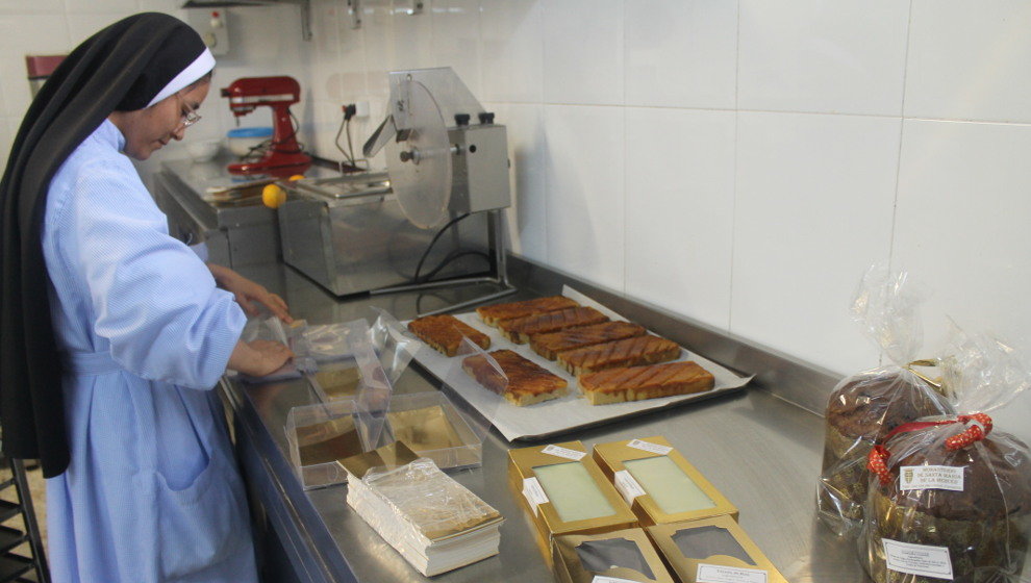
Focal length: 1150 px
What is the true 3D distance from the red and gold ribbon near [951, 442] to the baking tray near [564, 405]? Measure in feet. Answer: 2.3 ft.
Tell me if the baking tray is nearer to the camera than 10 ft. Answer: Yes.
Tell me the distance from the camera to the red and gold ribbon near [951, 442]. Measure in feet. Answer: 4.2 ft.
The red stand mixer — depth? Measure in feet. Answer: 13.4 ft.
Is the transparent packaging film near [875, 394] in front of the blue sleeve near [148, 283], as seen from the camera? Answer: Yes.
